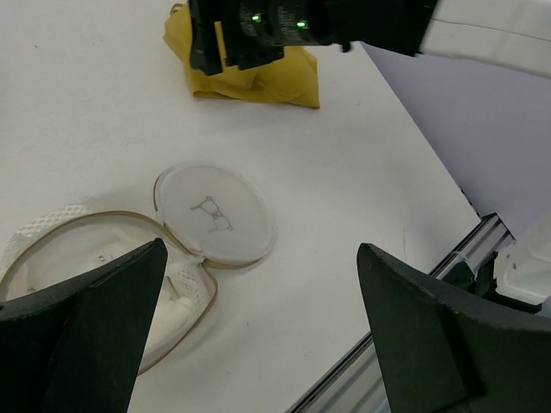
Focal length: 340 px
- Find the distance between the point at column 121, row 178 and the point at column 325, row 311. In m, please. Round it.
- 0.32 metres
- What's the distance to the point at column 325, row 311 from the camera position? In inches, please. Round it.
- 18 inches
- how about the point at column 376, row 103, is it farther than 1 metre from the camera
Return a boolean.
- false
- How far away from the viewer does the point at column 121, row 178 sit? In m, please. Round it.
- 0.42 metres
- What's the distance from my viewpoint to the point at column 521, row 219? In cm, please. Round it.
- 70 centimetres
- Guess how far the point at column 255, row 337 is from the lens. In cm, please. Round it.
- 41 centimetres
